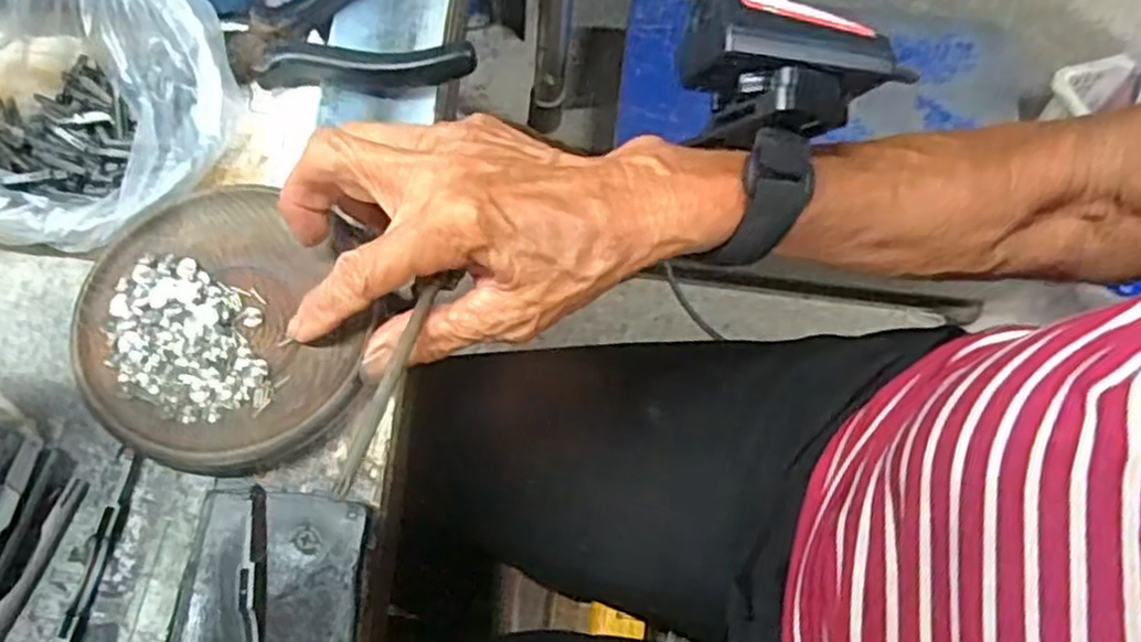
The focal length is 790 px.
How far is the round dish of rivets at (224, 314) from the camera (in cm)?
29.8
